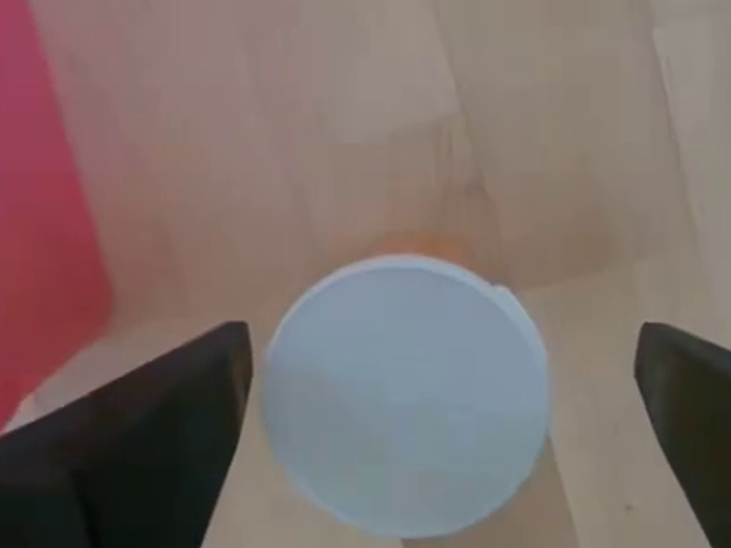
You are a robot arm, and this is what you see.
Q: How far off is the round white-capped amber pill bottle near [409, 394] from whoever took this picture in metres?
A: I'd estimate 0.092 m.
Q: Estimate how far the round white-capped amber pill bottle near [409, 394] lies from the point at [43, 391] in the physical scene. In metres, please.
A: Best guess: 0.133 m.
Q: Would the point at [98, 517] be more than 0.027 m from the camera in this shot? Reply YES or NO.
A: YES.
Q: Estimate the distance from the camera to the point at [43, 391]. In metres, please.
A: The camera is 0.176 m from the point at [43, 391].
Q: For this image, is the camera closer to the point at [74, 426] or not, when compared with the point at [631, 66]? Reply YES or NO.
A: YES.
